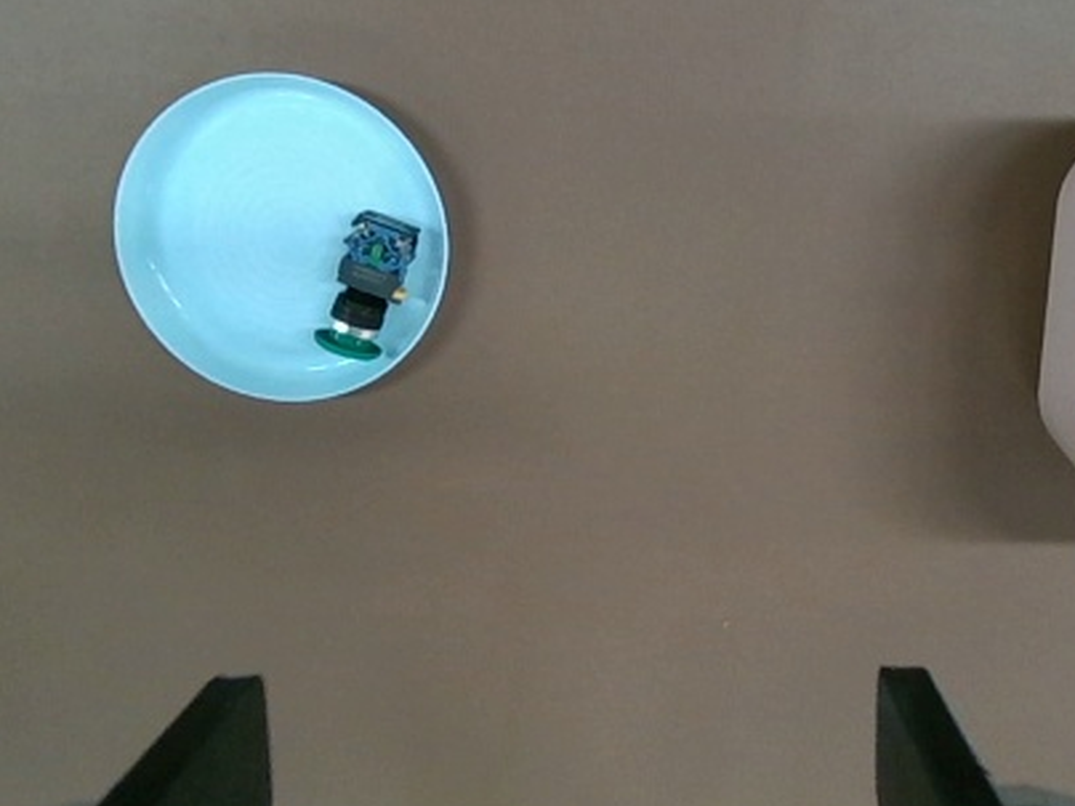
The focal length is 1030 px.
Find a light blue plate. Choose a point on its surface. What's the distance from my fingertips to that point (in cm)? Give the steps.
Where the fingertips would meet: pixel (580, 688), depth ≈ 16.4 cm
Light blue plate: pixel (243, 192), depth ≈ 57.9 cm
Ahead = object depth - fingertip depth = 57.9 - 16.4 = 41.5 cm
Right of the fingertips ≈ -21.6 cm
Down from the fingertips ≈ -12.2 cm
Total distance = √(ahead² + right² + down²) = √(41.5² + (-21.6)² + (-12.2)²) = 48.3 cm
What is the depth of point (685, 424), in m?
0.614
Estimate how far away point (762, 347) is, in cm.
60.4
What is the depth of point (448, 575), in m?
0.635
